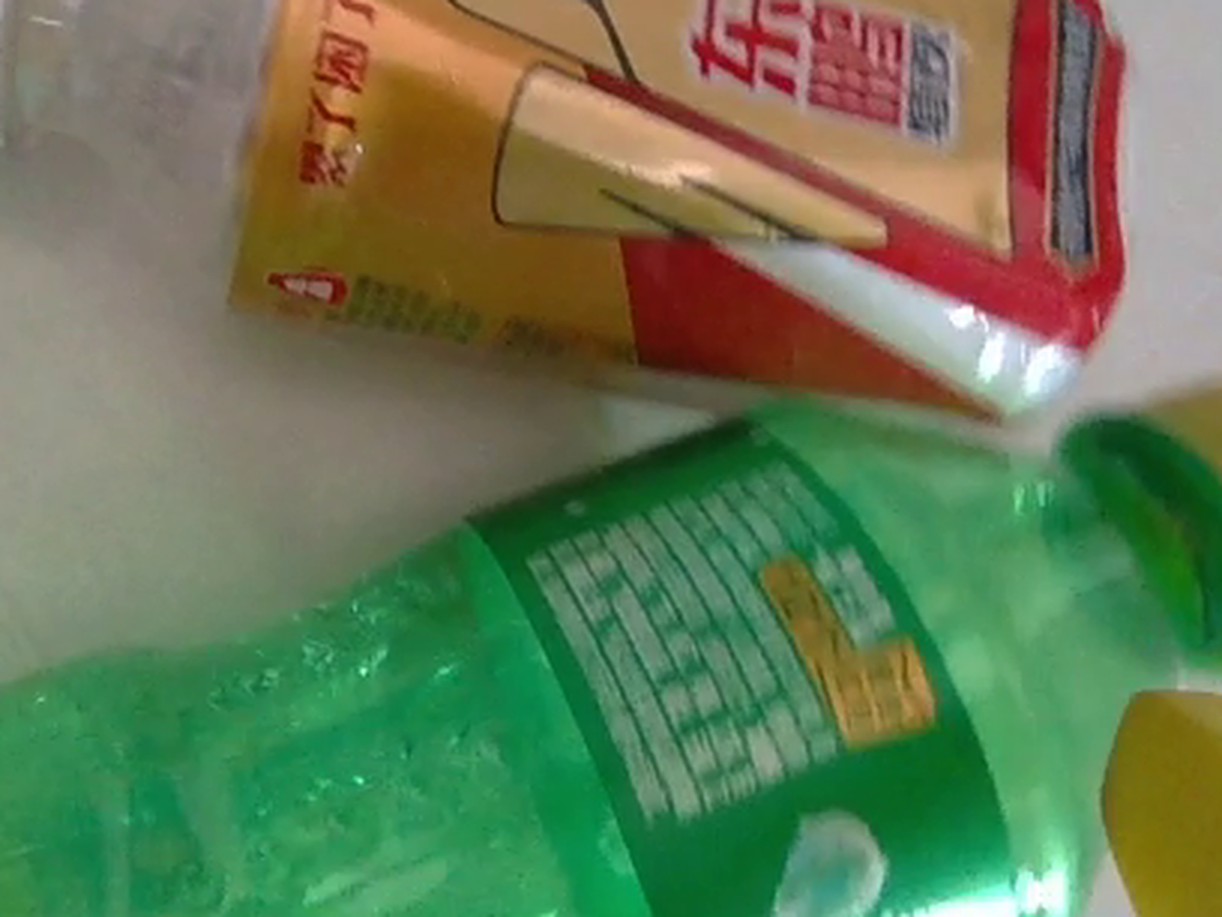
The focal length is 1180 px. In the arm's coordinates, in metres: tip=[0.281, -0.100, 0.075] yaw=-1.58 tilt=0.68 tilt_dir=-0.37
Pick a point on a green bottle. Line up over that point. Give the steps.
Green bottle: pixel (723, 738)
Where the gripper would land: (491, 742)
Gap right in the picture ≈ 0.020 m
Gap up in the picture ≈ -0.001 m
Picture right, in the arm's axes = (cos(yaw), sin(yaw)) = (cos(-1.58), sin(-1.58)) = (-0.009, -1.000)
Picture up, in the arm's axes = (-sin(yaw), cos(yaw)) = (1.000, -0.009)
Move = gap right × picture right + gap up × picture up = 0.020 × (-0.009, -1.000) + (-0.001) × (1.000, -0.009) = (-0.001, -0.020) m
New position = tip + move = (0.281, -0.100) + (-0.001, -0.020) = (0.280, -0.120) m
Length of the move = √((-0.001)² + (-0.020)²) = 0.02002 m
Lined up before moving (within 0.02 m)? 0.02002 ≥ 0.02, so no
